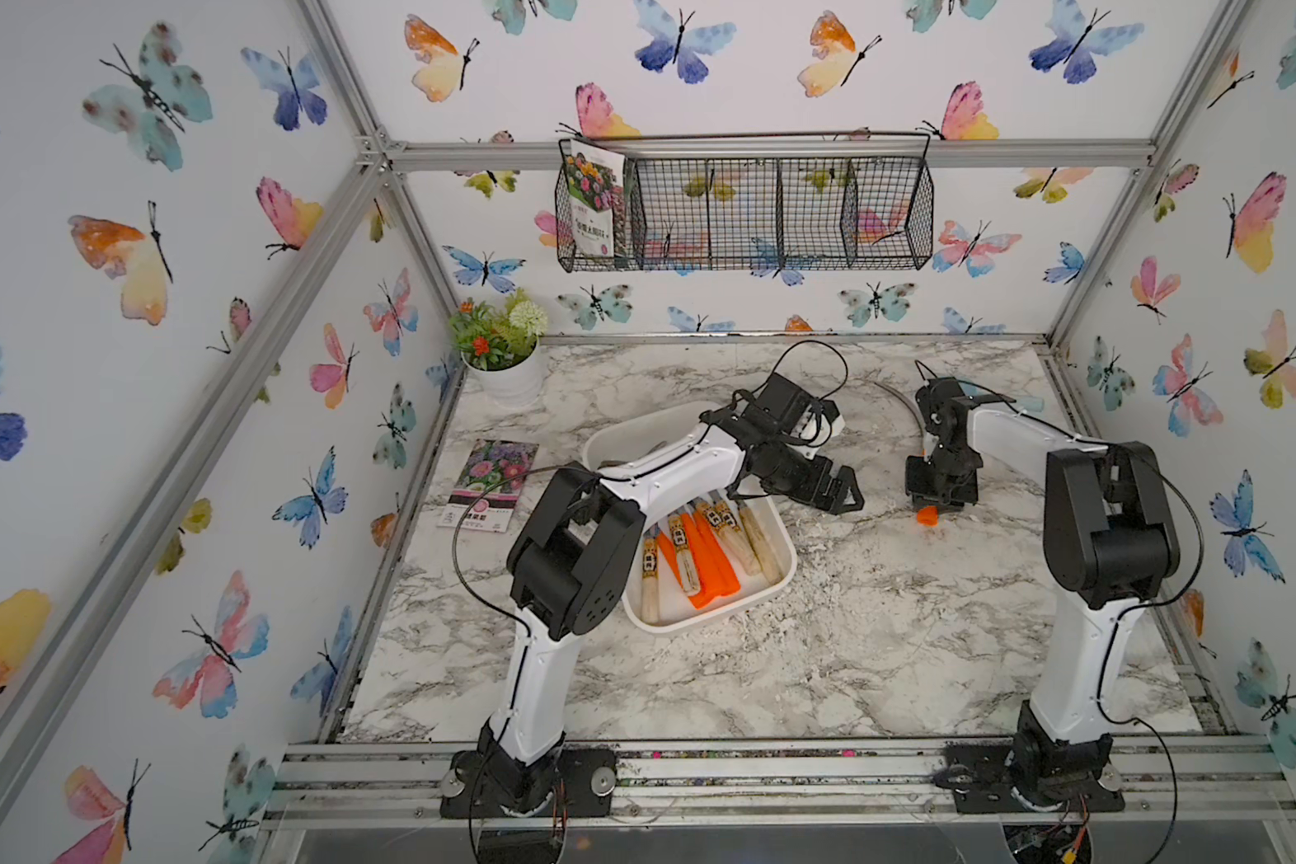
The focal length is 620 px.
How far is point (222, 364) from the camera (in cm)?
66.5
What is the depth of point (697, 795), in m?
0.748
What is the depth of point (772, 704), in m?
0.814
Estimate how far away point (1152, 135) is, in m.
0.942
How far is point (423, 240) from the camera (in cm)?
106.2
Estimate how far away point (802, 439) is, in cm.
83.0
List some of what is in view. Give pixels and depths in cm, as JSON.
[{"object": "seed packet in basket", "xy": [594, 177], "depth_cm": 89.3}, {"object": "potted artificial flower plant", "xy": [498, 344], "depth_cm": 102.0}]
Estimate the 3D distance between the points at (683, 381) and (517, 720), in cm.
67.0
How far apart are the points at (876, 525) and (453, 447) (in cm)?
72.8
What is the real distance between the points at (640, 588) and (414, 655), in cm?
31.8
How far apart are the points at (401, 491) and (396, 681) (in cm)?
33.0
